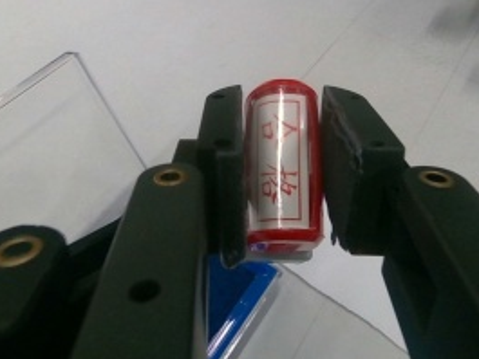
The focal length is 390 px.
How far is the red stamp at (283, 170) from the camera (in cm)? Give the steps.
Actual size: about 4.9 cm
Edge pixels: (281, 80), (285, 258)
Apparent size = sqrt((285 - 281)^2 + (258 - 80)^2) = 178 px
Depth = focal length * actual size / apparent size = 390 * 4.9 / 178 = 10.7 cm
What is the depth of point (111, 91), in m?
0.269
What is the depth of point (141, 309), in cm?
5.1
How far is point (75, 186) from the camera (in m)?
0.228
